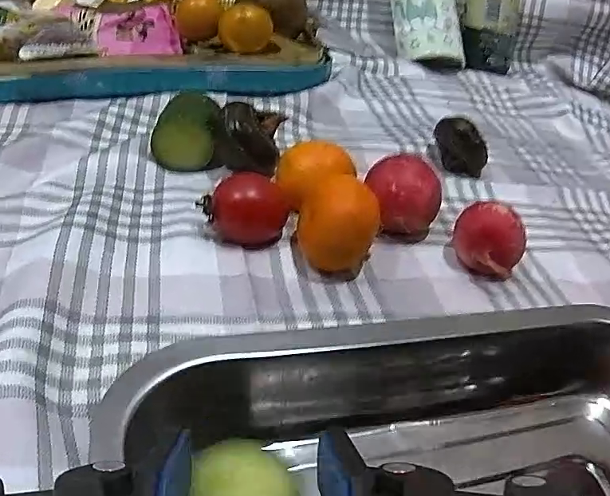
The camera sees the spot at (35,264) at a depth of 234 mm.
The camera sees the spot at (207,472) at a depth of 159 mm.
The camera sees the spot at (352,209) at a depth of 256 mm.
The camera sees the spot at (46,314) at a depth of 210 mm.
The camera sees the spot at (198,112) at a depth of 316 mm.
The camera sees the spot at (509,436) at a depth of 231 mm.
